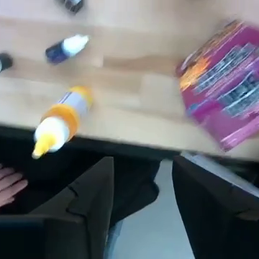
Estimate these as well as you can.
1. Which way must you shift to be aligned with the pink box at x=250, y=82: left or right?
Right
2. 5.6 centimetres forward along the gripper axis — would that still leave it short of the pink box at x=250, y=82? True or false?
False
